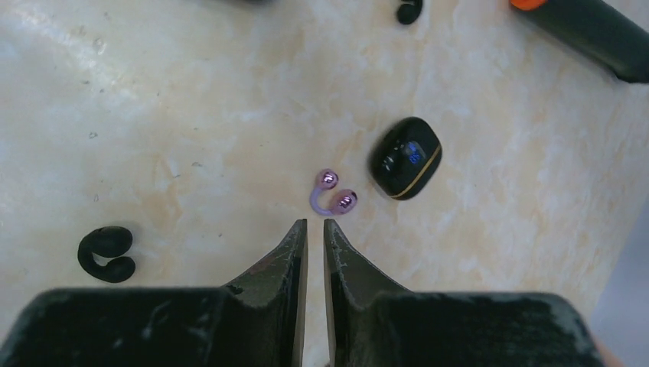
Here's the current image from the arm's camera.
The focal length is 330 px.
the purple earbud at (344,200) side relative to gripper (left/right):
right
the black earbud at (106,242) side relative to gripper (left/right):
left
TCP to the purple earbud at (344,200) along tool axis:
4.5 cm
